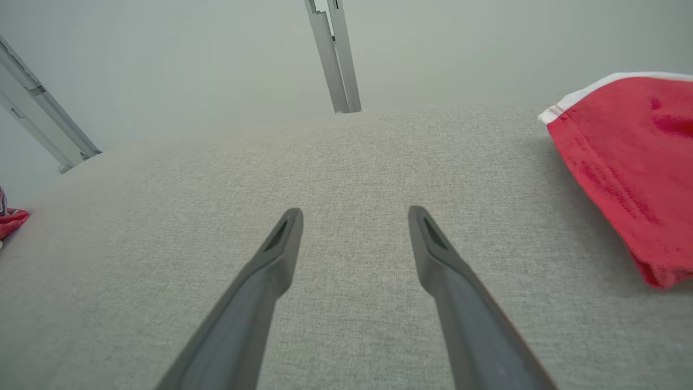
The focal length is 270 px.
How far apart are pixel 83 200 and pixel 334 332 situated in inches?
16.45

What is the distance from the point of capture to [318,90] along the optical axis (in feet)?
2.249

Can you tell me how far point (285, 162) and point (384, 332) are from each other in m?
0.212

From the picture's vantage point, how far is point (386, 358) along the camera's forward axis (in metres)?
0.143

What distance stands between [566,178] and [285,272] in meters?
0.228

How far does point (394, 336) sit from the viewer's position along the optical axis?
14.9 cm

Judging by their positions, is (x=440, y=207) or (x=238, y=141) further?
(x=238, y=141)

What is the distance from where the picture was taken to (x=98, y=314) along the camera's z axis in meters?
0.205

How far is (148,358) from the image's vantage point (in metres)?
0.171

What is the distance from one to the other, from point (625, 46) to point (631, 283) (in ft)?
2.023

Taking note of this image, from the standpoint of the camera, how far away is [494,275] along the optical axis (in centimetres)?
16.1

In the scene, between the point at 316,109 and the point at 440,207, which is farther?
the point at 316,109

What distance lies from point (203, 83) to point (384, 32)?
508 mm

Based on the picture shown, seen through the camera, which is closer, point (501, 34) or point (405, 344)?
point (405, 344)

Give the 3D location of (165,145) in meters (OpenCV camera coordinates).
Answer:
(-0.311, -0.086, 0.452)

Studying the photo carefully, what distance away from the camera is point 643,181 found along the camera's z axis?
0.144 metres

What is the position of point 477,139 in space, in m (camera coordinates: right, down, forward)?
(0.130, -0.056, 0.265)

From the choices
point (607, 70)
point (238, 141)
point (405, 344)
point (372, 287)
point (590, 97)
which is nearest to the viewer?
point (405, 344)

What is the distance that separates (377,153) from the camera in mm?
281

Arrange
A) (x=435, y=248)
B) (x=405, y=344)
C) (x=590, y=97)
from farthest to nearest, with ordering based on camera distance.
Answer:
(x=590, y=97) → (x=405, y=344) → (x=435, y=248)

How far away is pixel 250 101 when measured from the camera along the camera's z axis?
2.444ft

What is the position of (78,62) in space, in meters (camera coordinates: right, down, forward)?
(-0.801, -0.399, 0.754)

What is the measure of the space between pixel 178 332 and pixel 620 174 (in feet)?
0.974
